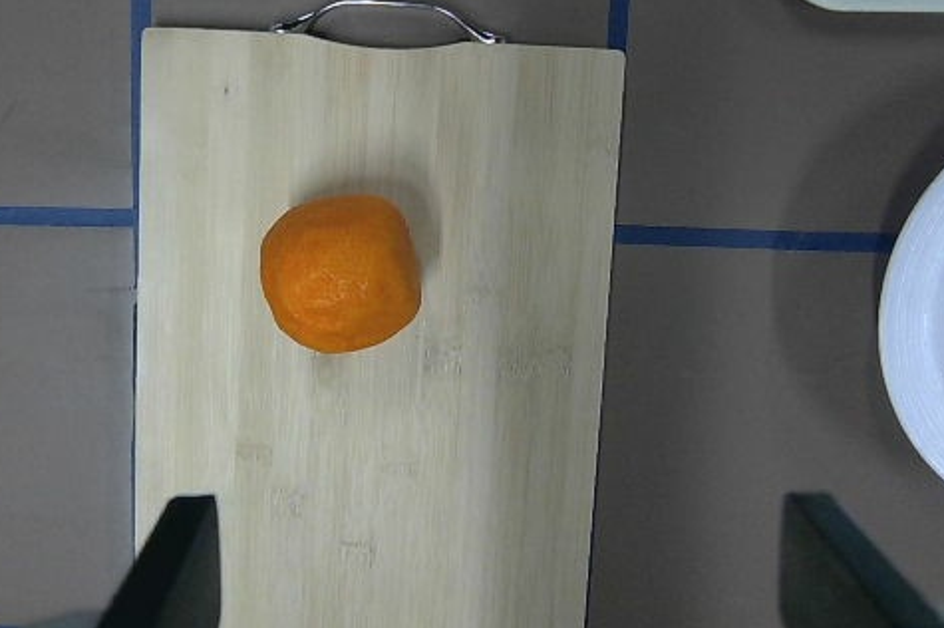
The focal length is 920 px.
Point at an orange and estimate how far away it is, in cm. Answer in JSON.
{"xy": [342, 273], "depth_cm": 41.2}
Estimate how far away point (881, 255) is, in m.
0.480
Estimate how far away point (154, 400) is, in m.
0.483
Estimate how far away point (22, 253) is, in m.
0.485
